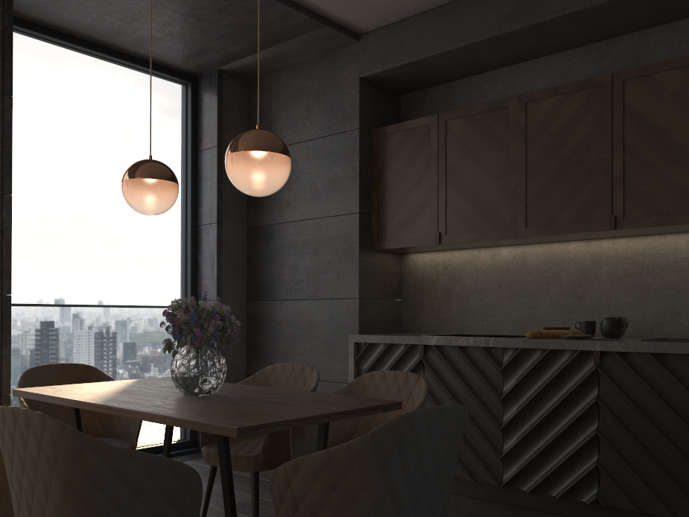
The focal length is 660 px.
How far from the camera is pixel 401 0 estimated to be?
4.25 m

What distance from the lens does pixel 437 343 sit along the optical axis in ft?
13.2

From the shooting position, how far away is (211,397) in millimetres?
2466

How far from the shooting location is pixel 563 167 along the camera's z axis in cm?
384

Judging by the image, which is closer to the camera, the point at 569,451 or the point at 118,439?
the point at 118,439

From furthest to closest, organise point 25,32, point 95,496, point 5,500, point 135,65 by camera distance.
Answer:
point 135,65 → point 25,32 → point 5,500 → point 95,496

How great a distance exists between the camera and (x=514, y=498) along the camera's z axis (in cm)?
364

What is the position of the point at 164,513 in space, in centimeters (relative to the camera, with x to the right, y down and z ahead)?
(-50, 71, 178)

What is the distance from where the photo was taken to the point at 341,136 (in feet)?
15.8

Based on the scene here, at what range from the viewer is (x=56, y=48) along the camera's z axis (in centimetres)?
462

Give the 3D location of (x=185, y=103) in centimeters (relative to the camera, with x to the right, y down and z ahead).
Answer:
(-127, -123, 539)

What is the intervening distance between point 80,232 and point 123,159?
2.15 feet

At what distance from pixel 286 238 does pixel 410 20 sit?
178cm

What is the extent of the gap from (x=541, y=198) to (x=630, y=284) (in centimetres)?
73

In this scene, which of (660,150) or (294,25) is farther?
(294,25)

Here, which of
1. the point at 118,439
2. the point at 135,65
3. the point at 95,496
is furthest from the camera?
the point at 135,65

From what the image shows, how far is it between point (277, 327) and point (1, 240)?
202 centimetres

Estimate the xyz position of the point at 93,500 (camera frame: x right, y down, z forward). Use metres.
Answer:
(-0.65, 0.63, 1.67)

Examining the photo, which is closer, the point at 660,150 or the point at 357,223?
the point at 660,150

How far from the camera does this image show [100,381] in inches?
134

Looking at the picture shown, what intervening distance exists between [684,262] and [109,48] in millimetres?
4072

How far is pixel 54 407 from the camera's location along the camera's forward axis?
10.6ft

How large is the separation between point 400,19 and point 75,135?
2361 millimetres
